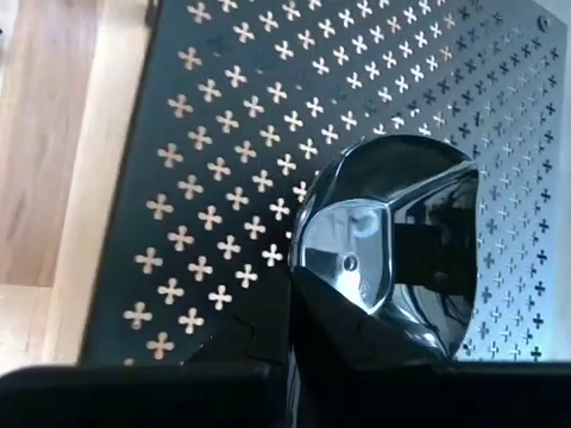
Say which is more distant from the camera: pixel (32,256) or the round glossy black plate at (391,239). Pixel (32,256).
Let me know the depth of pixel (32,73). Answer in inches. Approx. 8.3 in.
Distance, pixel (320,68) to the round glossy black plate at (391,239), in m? Approx. 0.068 m.
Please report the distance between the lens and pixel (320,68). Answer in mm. Approx. 144 mm.
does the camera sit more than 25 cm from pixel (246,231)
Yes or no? No.
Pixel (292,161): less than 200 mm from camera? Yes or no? Yes.
